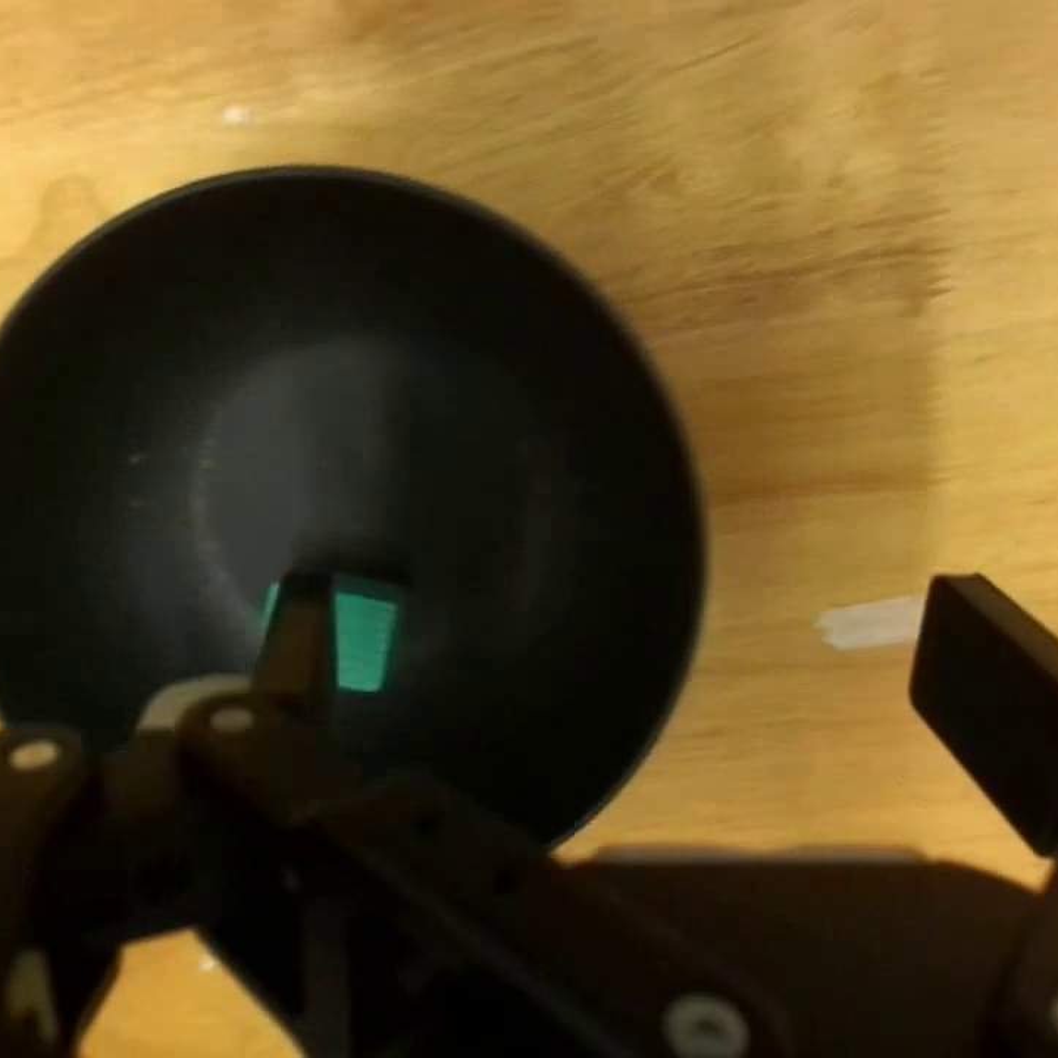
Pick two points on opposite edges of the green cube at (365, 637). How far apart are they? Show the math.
Actual size ≈ 3.0 cm
Edges: (365, 579), (365, 692)
Size in the image = 692 − 579 = 113 px
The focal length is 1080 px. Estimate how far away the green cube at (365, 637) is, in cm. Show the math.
Distance from the camera = focal length × actual size / size in the image = 1080 × 3.0 / 113 = 28.7 cm
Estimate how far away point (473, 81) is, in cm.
26.7
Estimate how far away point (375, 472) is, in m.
0.291
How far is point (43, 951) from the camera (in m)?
0.087
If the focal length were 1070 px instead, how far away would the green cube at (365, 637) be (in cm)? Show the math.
Distance from the camera = focal length × actual size / size in the image = 1070 × 3.0 / 113 = 28.4 cm
